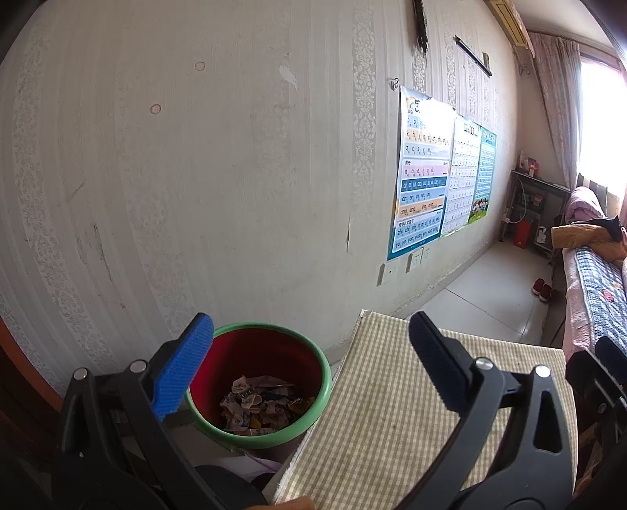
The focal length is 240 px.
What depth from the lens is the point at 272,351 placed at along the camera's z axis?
17.99 inches

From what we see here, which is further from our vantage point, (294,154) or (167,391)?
(294,154)

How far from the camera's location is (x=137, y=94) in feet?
0.882

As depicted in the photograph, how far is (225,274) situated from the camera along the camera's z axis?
0.504 metres

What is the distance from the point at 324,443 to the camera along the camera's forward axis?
253 millimetres

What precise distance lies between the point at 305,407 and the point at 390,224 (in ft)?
1.961

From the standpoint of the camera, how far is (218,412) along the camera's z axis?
15.47 inches

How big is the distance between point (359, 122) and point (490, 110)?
1197 millimetres

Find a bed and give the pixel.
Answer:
(596,290)

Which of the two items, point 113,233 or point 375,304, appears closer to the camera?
point 113,233

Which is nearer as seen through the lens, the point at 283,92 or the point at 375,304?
the point at 283,92

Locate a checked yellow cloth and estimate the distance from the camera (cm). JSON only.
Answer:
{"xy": [399, 411], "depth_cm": 29.3}

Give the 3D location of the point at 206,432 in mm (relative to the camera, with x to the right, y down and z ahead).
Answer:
(-151, 266, 244)

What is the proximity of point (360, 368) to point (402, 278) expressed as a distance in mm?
648

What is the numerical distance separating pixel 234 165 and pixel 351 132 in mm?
301

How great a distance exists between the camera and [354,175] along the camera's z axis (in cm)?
60.4

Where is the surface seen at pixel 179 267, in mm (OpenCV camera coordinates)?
(-271, 43, 440)

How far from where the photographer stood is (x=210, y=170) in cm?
40.7

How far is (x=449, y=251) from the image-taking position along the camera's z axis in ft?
3.816
